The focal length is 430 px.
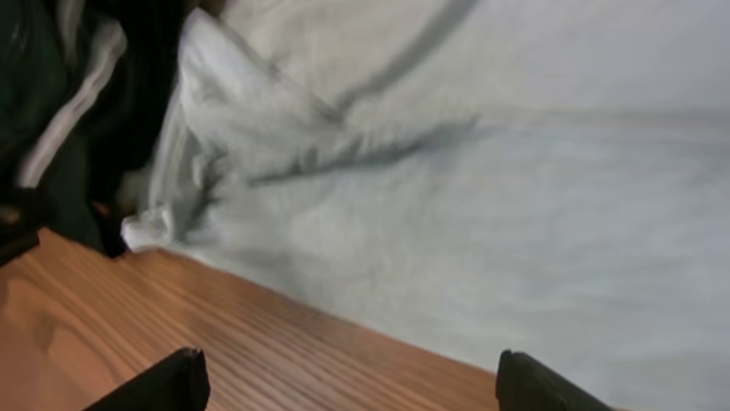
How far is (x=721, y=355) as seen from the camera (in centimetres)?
16.8

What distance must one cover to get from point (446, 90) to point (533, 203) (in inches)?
3.04

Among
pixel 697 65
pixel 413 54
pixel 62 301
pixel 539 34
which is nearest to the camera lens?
pixel 697 65

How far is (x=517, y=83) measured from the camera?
0.713ft

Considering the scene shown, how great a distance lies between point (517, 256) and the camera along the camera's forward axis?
20.9 centimetres

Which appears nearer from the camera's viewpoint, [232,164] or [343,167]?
[343,167]

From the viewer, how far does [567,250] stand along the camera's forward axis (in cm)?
19.8

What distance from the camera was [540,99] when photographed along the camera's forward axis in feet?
0.691

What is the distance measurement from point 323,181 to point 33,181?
22.4 cm

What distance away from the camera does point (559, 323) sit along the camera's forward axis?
197 millimetres

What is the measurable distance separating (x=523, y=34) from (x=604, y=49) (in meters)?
0.038

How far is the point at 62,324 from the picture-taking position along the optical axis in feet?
1.354

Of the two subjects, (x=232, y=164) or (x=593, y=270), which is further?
(x=232, y=164)

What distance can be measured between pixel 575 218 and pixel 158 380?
184mm

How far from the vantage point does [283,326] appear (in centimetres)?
27.5

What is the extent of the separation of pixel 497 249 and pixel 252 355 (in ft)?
0.586

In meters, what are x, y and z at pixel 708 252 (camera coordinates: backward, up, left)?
(-0.173, -0.019, -0.137)

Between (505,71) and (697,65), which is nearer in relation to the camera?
(697,65)

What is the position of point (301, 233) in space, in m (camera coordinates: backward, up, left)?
(-0.275, -0.018, 0.041)

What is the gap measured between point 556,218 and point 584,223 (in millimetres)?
12

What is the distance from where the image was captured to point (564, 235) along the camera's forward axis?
0.199 meters

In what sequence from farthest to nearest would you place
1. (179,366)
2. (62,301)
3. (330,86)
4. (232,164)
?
(62,301) > (232,164) > (330,86) > (179,366)

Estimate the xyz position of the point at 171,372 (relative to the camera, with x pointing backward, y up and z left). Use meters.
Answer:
(-0.078, -0.031, 0.036)
